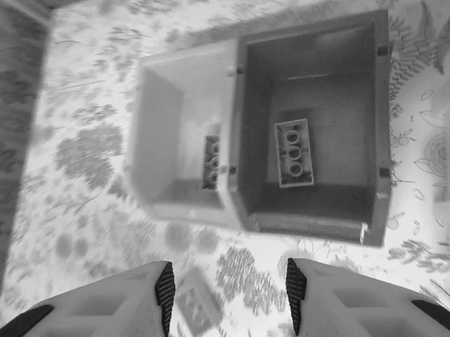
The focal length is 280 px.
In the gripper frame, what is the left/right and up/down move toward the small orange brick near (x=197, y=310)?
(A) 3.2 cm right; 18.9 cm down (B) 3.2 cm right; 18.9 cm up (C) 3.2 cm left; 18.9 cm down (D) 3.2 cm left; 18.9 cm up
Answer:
C
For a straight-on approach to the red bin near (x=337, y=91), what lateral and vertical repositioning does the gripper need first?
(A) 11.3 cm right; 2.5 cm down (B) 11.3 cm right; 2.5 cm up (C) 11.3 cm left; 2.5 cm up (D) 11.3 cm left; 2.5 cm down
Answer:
B
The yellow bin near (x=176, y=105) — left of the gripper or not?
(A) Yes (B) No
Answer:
A
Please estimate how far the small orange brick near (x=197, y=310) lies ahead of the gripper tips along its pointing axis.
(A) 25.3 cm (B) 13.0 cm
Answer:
B
